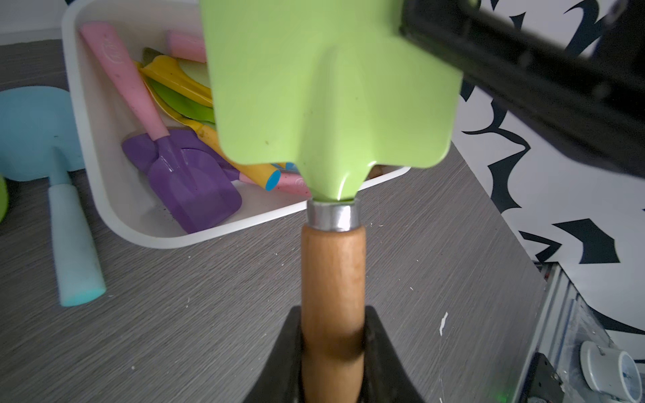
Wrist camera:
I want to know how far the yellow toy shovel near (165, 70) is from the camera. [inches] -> 9.5 inches
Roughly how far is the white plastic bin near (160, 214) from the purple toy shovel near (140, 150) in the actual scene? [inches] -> 2.5 inches
